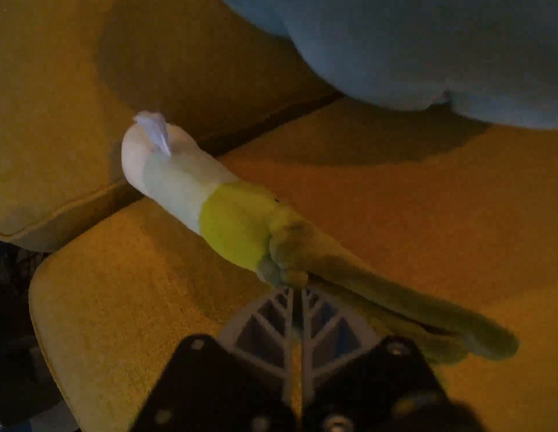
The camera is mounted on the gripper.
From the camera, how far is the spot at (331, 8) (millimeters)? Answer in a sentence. The spot at (331, 8) lies at roughly 103 millimeters from the camera.
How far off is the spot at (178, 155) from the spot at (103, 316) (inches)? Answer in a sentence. The distance of the spot at (103, 316) from the spot at (178, 155) is about 5.0 inches.
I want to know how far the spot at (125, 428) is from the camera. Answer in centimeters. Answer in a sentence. The spot at (125, 428) sits 16.7 centimeters from the camera.
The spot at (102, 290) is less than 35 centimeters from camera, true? yes
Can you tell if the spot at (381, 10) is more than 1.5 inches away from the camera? yes
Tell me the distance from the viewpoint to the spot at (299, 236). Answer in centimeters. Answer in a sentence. In this image, the depth of the spot at (299, 236) is roughly 12.0 centimeters.
